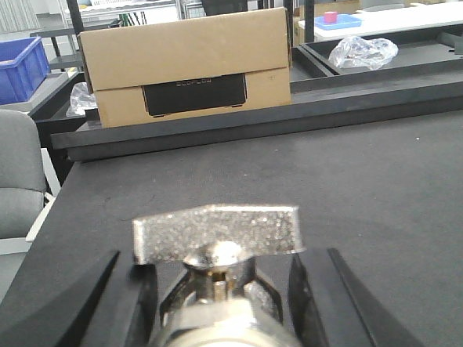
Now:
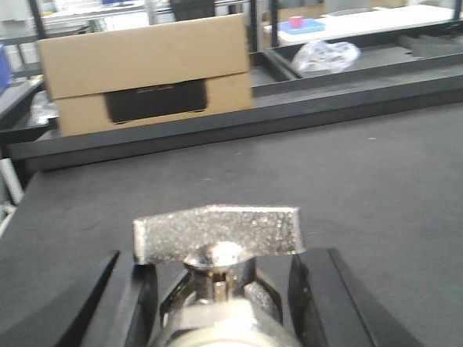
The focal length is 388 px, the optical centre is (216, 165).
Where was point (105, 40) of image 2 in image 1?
[144, 33]
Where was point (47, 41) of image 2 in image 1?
[88, 34]
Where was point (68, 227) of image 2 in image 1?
[109, 217]
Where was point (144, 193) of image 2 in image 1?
[182, 187]
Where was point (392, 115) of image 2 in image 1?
[437, 115]
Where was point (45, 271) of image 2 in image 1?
[88, 259]
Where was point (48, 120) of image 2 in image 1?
[85, 111]
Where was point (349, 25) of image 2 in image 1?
[386, 21]
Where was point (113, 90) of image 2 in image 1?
[152, 83]
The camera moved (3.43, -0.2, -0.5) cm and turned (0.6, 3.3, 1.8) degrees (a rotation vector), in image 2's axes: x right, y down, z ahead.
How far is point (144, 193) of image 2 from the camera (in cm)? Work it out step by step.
Same point in image 1: (182, 187)
Lens distortion: small
With the camera's turn undone = (182, 187) rotated by (-0.6, -3.3, -1.8) degrees = (160, 193)
Shift in x = 160 − 144 = 16 px
Pixels from centre = 160 − 216 = -56 px
Depth = (focal length × move right − pixels from centre × move ahead) / shift = (388 × 3.43 − (-56) × (-0.5)) / 16 = (1330.84 − 28) / 16 = 1302.84 / 16 = 81.4 cm
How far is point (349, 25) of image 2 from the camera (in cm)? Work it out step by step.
Same point in image 1: (386, 21)
Lens distortion: small
With the camera's turn undone = (386, 21) rotated by (-0.6, -3.3, -1.8) degrees = (355, 24)
Shift in x = 355 − 349 = 6 px, too small to triangulate
Depth ≈ 247.8 cm
